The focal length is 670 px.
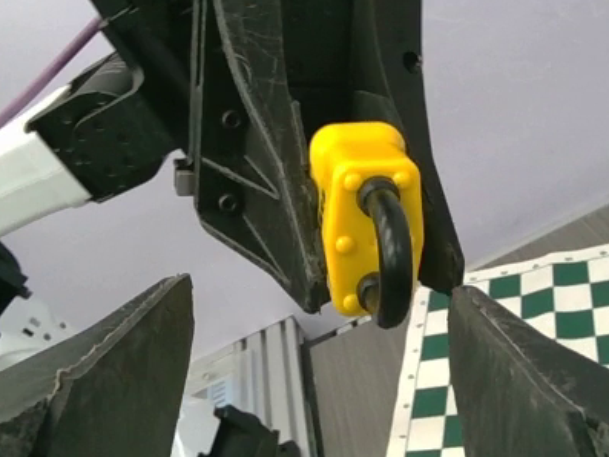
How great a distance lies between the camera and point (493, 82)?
2.491ft

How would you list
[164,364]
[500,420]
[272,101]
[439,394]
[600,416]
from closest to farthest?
[600,416], [500,420], [164,364], [272,101], [439,394]

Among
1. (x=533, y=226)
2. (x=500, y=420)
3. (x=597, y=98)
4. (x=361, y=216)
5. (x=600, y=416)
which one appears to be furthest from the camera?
(x=533, y=226)

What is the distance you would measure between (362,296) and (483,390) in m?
0.063

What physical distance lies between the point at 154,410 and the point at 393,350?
0.662 m

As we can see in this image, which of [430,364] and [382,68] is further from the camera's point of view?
[430,364]

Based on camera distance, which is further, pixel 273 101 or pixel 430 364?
pixel 430 364

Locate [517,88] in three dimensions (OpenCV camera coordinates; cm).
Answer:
(25.0, -16.5, 76.6)

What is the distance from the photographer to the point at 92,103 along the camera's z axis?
341mm

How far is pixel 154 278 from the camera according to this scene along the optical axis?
2.793 feet

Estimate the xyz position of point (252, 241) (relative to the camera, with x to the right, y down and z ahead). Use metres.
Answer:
(-0.017, 0.004, 0.226)

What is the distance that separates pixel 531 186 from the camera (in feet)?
2.735

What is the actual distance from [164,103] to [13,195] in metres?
0.127

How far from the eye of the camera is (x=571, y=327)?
655 mm

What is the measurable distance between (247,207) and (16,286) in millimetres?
332

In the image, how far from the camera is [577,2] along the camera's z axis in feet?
2.366

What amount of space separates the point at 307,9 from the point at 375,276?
4.26 inches

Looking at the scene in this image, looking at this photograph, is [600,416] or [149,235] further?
[149,235]

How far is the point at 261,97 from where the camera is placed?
20.2 centimetres

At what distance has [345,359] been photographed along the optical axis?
0.789m

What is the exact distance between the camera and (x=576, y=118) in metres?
0.792

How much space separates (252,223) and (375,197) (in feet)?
0.253

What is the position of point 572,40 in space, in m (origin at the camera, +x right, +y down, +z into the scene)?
(0.307, -0.215, 0.742)
